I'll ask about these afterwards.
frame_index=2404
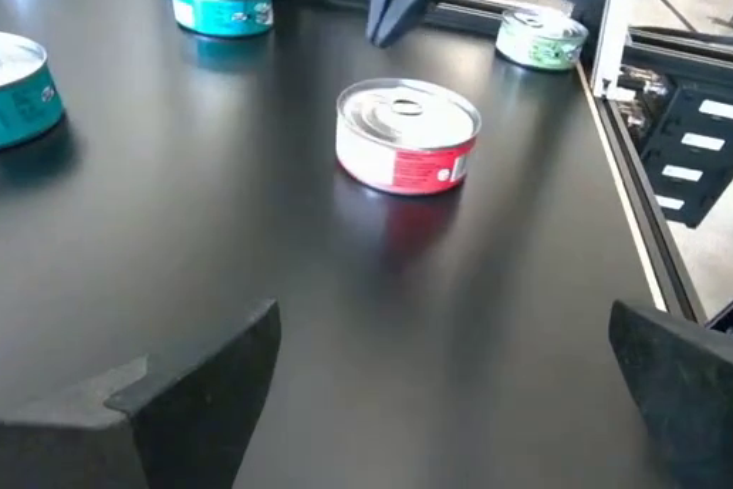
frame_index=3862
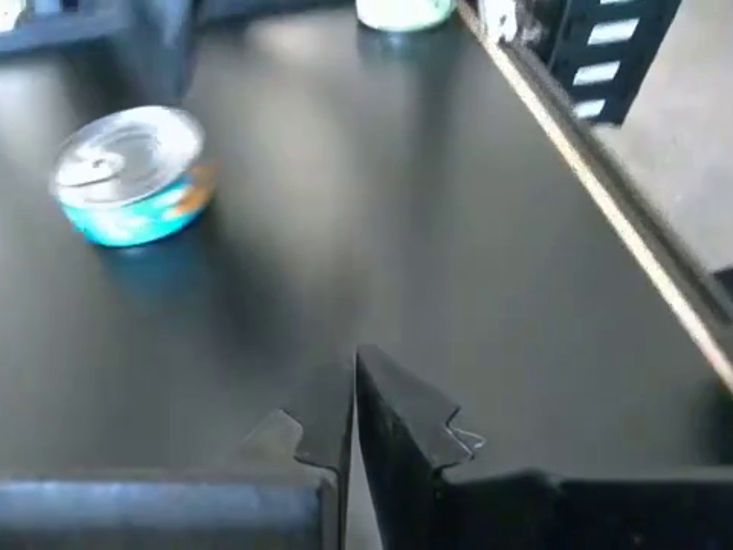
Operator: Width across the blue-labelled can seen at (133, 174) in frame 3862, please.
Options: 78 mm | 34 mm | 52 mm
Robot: 78 mm
